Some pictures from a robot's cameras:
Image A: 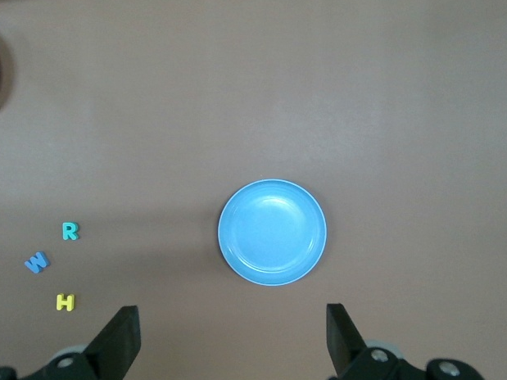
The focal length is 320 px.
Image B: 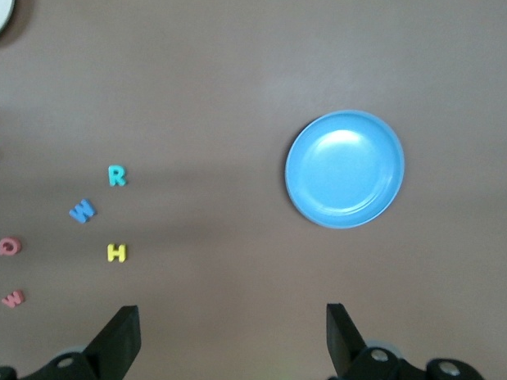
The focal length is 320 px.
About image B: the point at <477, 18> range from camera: 50.3 cm
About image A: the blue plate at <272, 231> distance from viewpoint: 59.7 cm
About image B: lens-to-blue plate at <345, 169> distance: 54.7 cm
